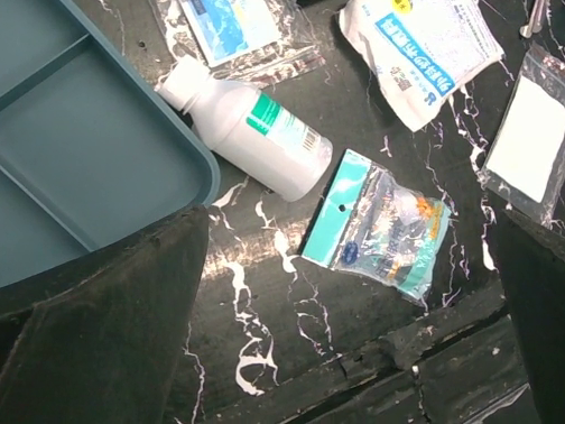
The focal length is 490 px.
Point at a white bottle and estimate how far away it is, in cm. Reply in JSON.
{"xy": [248, 135], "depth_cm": 26.5}
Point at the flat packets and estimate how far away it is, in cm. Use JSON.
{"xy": [423, 37], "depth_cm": 34.5}
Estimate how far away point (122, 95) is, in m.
0.273
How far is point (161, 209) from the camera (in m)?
0.283
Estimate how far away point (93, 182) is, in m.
0.268
